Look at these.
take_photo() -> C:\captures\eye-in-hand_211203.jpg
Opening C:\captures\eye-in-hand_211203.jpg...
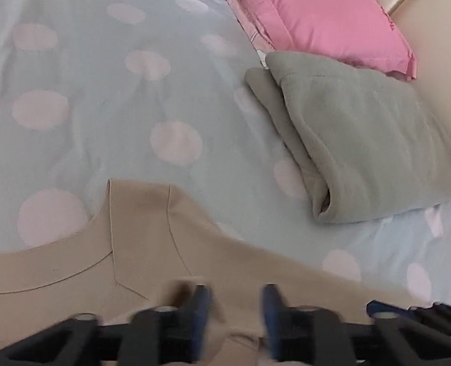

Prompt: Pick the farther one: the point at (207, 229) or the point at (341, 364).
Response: The point at (207, 229).

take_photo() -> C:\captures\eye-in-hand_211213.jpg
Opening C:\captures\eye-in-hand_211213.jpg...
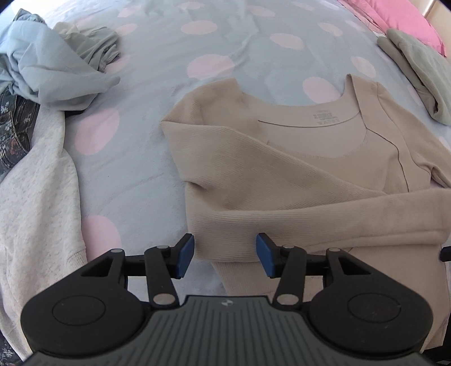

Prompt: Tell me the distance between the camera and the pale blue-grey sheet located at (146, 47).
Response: 29.6 cm.

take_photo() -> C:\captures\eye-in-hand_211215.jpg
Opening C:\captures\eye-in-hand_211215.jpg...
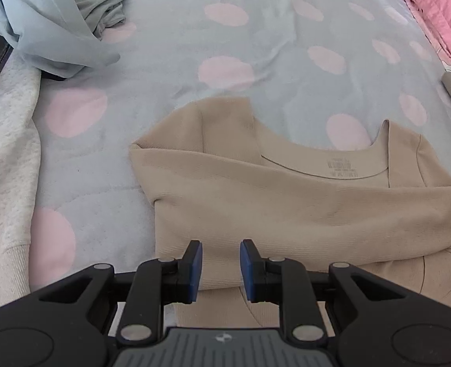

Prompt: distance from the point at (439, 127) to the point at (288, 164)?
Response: 35.6 cm.

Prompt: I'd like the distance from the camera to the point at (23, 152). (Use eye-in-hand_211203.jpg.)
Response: 34.5 cm.

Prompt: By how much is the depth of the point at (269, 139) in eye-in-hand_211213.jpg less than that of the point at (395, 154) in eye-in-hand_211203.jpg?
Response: 36.2 cm.

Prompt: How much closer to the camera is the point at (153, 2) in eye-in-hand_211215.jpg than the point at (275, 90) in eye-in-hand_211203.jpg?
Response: 15.9 cm.

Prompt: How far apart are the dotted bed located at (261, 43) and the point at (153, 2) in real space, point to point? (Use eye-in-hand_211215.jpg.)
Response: 18.8 cm.

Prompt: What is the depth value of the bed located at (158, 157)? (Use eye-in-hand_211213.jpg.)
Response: 22.0 cm.

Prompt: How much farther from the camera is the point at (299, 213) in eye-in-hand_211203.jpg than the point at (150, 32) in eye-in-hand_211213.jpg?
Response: 16.5 cm.

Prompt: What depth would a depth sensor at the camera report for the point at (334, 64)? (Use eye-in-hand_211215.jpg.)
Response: 42.0 cm.

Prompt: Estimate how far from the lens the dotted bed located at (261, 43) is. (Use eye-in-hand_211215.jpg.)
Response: 39.9 cm.

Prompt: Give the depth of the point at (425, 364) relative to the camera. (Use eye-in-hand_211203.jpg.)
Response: 6.2 cm.

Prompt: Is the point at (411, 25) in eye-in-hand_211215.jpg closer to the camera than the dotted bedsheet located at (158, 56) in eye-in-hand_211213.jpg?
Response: No.

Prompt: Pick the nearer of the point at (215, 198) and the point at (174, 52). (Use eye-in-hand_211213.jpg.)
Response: The point at (215, 198).

